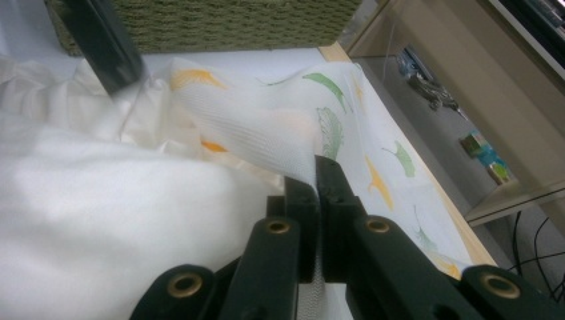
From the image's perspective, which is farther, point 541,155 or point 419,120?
point 419,120

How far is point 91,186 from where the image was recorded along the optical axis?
15.5 cm

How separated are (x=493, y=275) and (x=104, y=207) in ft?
0.55

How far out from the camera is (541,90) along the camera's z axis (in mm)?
1282

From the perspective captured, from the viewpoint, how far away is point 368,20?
1673 millimetres

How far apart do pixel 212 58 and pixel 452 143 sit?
2.32 meters

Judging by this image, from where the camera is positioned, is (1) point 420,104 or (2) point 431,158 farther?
(1) point 420,104

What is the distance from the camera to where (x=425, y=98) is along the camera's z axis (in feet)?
7.58

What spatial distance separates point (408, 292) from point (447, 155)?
237.4 centimetres

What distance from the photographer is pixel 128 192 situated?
0.527 feet

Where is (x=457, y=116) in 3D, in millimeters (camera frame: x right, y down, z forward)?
(1490, -366, 2442)

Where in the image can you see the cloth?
(267, 126)

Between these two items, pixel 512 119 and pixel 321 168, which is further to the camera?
pixel 512 119

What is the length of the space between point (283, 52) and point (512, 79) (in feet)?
4.73

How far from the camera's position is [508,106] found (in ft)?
4.62

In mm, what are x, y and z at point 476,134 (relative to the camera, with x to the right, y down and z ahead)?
(1477, -196, 2186)

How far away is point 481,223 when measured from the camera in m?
1.81

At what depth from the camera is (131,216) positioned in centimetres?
15.8
